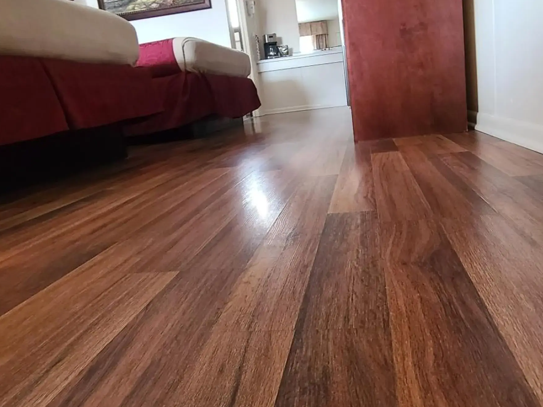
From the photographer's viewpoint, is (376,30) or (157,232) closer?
(157,232)

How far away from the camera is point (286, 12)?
18.2 feet

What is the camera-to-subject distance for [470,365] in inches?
13.4

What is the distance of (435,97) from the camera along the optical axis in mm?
1753

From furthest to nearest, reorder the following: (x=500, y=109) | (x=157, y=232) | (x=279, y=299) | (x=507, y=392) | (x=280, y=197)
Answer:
(x=500, y=109)
(x=280, y=197)
(x=157, y=232)
(x=279, y=299)
(x=507, y=392)

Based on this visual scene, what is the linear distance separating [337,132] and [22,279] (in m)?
1.87

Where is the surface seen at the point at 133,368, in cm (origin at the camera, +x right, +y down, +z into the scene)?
(-12, 15, 42)

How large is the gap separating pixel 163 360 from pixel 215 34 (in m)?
4.50

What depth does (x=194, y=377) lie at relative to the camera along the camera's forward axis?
1.28 ft

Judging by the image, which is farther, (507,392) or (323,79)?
(323,79)

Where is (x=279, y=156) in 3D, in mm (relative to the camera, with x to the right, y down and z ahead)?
(37, -198, 1739)

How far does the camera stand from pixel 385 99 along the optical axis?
1.79m

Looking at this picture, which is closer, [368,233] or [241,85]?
[368,233]

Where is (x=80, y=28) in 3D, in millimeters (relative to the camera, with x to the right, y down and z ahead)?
(-707, -660, 1615)

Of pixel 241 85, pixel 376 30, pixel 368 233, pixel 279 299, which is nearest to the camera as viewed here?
pixel 279 299

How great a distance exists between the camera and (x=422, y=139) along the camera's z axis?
1.66 m

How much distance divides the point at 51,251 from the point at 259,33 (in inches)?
205

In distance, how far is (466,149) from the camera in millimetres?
1342

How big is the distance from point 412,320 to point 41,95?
4.65ft

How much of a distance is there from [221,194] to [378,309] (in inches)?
29.1

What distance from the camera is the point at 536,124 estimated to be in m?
1.17

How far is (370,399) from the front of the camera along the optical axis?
32 cm

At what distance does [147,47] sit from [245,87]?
1073 millimetres
